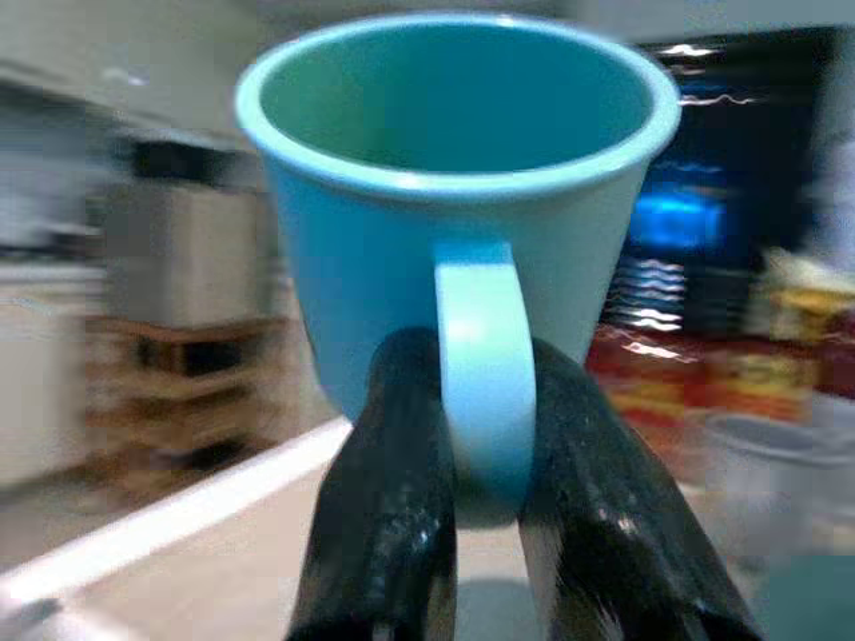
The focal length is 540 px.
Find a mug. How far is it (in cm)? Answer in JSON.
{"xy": [414, 227], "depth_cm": 8.2}
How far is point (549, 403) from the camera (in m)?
0.069
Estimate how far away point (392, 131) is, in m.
0.138
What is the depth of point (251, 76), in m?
0.100
